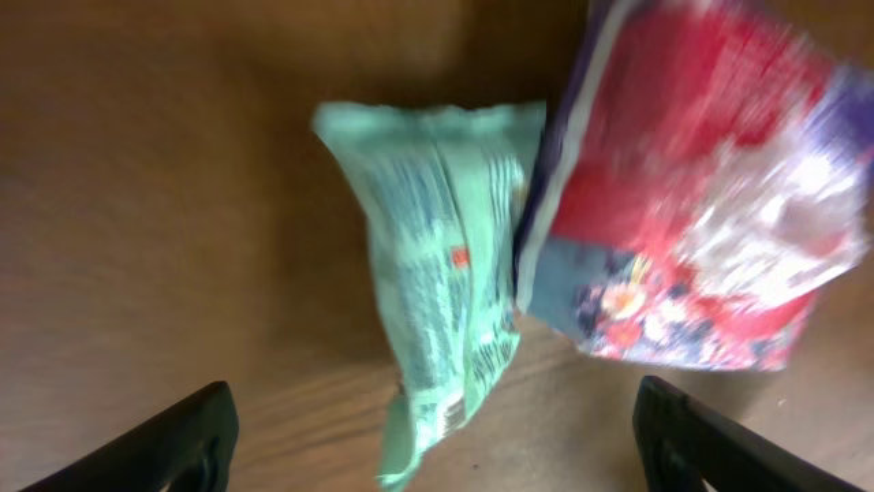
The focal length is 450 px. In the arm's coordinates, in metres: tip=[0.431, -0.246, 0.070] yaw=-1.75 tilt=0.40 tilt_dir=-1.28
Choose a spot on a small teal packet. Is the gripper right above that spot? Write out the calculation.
Small teal packet: at (434, 163)
Spot straight below the gripper: (393, 333)
Error right in the image ≈ 0.013 m
Error up in the image ≈ 0.047 m
Image right, in the arm's axes = (cos(yaw), sin(yaw)) = (cos(-1.75), sin(-1.75)) = (-0.178, -0.984)
Image up, in the arm's axes = (-sin(yaw), cos(yaw)) = (0.984, -0.178)
Move = error right * image right + error up * image up = 0.013 * (-0.178, -0.984) + 0.047 * (0.984, -0.178) = (0.044, -0.021) m
Goal = tip + move = (0.431, -0.246) + (0.044, -0.021) = (0.475, -0.267) m
Distance to move = sqrt(0.044^2 + (-0.021)^2) = 0.049 m
Lined up (within 0.02 m)? 0.049 >= 0.02, so no
